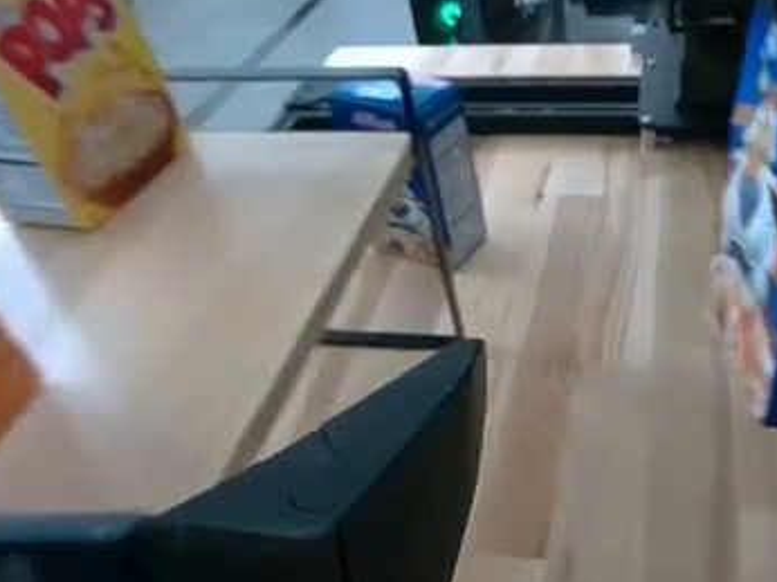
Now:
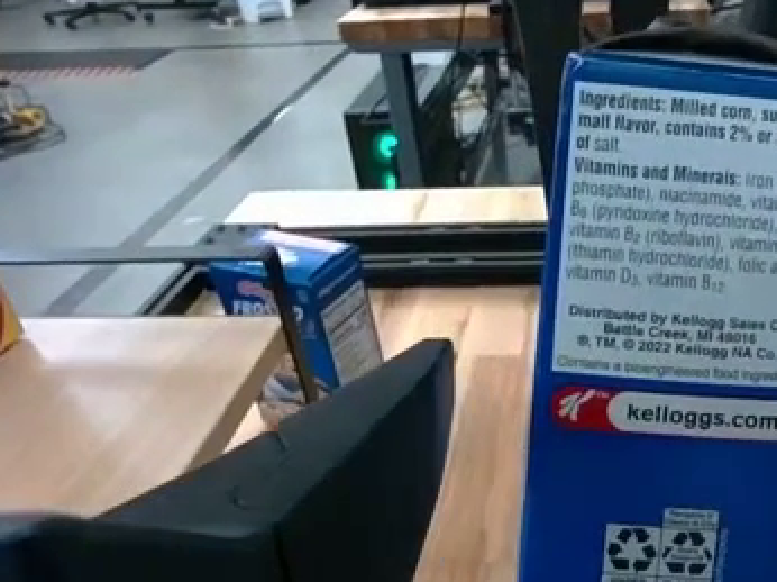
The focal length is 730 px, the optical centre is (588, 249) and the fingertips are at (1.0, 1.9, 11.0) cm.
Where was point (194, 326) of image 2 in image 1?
[332, 140]
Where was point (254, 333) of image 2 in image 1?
[387, 147]
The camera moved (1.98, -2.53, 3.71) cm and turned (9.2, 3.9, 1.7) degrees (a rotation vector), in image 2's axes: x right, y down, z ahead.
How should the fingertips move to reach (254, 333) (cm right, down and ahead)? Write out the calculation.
Match in image 1: (387, 147)
Lens distortion: small
Corrected for the turn = (387, 147) rotated by (-9.2, -3.9, -1.7) degrees = (333, 271)
Disparity in x = 333 − 254 = 79 px
Pixels from centre = 333 − 588 = -255 px
Depth = (focal length × move right − pixels from centre × move ahead) / disparity = (730 × 1.98 − (-255) × 3.71) / 79 = (1445.4 − (-946.05)) / 79 = 2391.45 / 79 = 30.3 cm
Right of the camera = (x − centre x) × depth / focal length = (254 − 588) × 30.3 / 730 = -13.9 cm
Down from the camera = (y − centre y) × depth / focal length = (333 − 249) × 30.3 / 730 = 3.5 cm
From the fingertips = (right, down, depth) − fingertips = (-13.9, 3.5, 30.3) − (1.0, 1.9, 11.0) = (-14.9, 1.6, 19.3) cm
Would closing now pinch that exact spot? no
